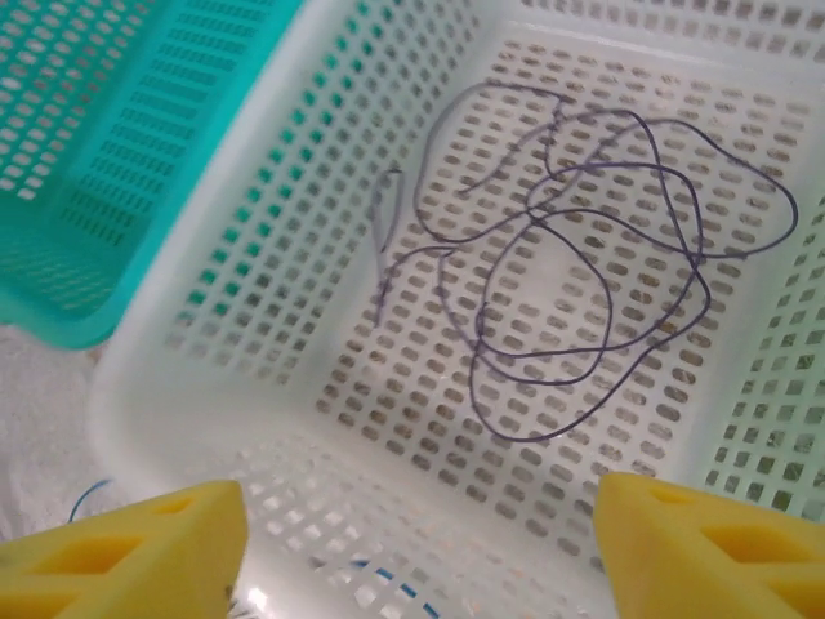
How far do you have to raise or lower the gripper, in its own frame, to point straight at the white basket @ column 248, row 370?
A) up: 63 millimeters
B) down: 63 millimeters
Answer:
B
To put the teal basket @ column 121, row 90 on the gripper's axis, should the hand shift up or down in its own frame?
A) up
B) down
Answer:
A
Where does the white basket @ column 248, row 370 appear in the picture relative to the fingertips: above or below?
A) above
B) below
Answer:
A
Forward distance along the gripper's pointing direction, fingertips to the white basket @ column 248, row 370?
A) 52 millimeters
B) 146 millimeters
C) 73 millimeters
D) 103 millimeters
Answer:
B
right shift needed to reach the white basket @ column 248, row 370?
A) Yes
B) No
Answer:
B
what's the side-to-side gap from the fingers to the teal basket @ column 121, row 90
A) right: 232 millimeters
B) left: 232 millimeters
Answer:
B
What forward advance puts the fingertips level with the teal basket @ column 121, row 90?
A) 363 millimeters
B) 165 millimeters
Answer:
A
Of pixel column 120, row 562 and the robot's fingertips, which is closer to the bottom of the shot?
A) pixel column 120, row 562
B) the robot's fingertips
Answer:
A
